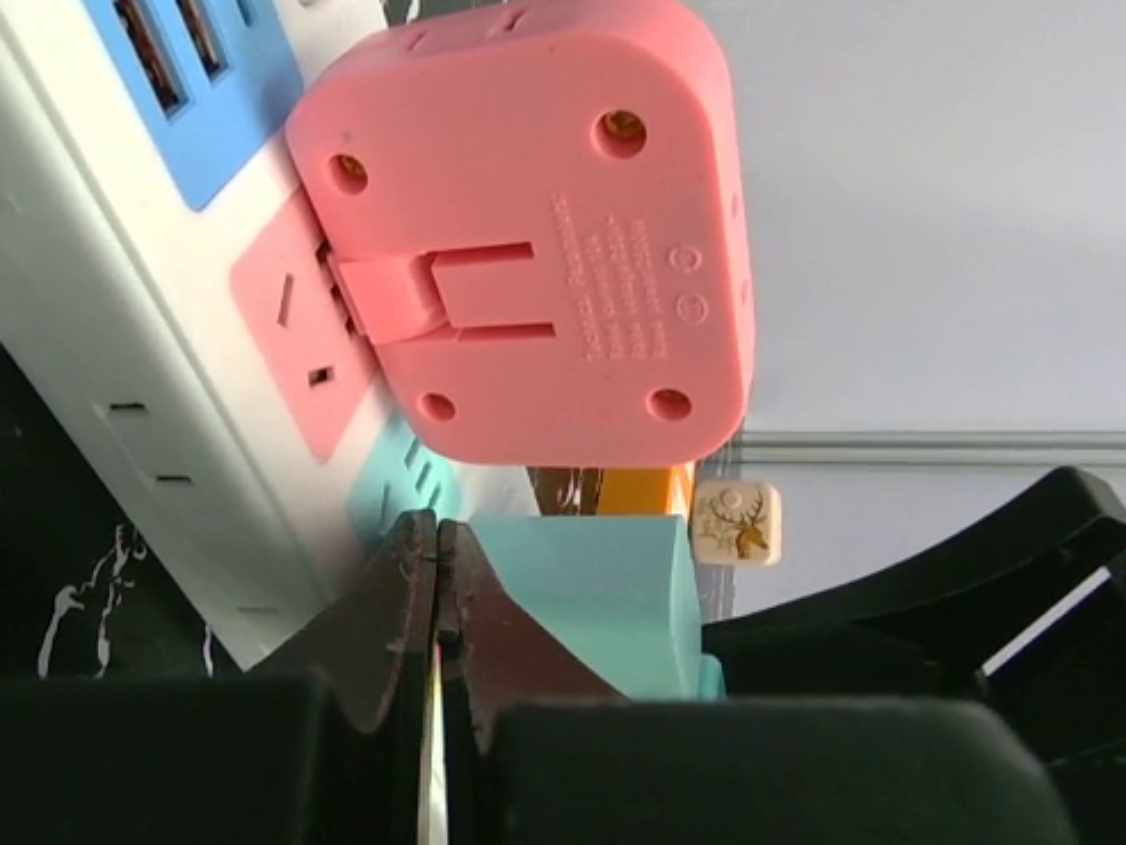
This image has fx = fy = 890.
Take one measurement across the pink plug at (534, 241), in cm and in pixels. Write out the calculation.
Real size ≈ 6.5 cm
Endpoints: (488, 11), (579, 465)
Size in pixels = √((579 - 488)² + (465 - 11)²) = 463 px
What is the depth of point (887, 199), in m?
0.645
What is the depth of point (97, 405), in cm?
11.4
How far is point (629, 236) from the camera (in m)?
0.108
